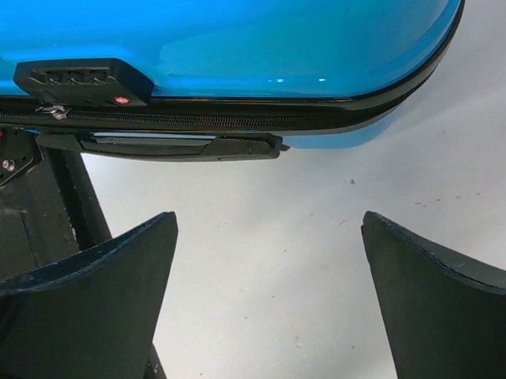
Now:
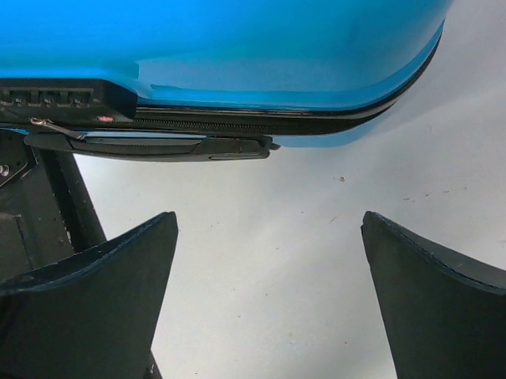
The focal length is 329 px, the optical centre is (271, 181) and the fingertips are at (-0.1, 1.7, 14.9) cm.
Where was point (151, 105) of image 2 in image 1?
[166, 96]
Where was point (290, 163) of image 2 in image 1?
[300, 164]
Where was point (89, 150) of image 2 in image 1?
[99, 150]
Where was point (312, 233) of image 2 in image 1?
[321, 236]
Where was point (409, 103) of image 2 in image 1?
[422, 103]
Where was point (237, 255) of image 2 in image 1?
[243, 256]
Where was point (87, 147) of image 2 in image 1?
[97, 147]
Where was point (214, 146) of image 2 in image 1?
[224, 147]
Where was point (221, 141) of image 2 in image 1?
[230, 142]
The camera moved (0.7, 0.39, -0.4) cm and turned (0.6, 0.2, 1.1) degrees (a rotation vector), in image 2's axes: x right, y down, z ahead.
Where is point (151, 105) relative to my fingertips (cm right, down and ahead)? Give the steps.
Same point in image 1: (166, 96)
Lens distortion: too large to triangulate
Depth by eye: about 18.9 cm
Right of the camera = (x - centre x) * depth / focal length = (151 - 271) * 18.9 / 329 = -6.9 cm
Down from the camera = (y - centre y) * depth / focal length = (105 - 181) * 18.9 / 329 = -4.4 cm
Offset = (right, down, depth) - fingertips = (-6.9, -4.4, 18.9) - (-0.1, 1.7, 14.9) = (-6.8, -6.1, 4.0) cm
Between the fingers? no
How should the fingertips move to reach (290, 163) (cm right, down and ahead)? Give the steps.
Same point in image 1: (300, 164)
Lens distortion: small
Corrected for the turn = (300, 164) rotated by (-0.6, -0.2, -1.1) degrees = (299, 167)
Parallax in x = 299 - 290 = 9 px, too small to triangulate
Depth by eye: about 31.0 cm
Right of the camera = (x - centre x) * depth / focal length = (290 - 271) * 31.0 / 329 = 1.8 cm
Down from the camera = (y - centre y) * depth / focal length = (163 - 181) * 31.0 / 329 = -1.7 cm
Offset = (right, down, depth) - fingertips = (1.8, -1.7, 31.0) - (-0.1, 1.7, 14.9) = (1.9, -3.4, 16.1) cm
Between the fingers? no
